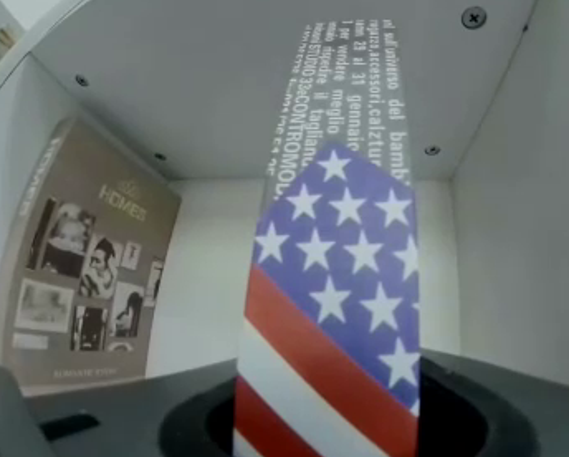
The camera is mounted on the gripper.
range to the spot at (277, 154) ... 7.4 cm
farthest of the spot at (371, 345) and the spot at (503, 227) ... The spot at (503, 227)
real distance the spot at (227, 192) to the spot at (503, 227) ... 29.7 cm
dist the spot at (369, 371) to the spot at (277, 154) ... 6.4 cm
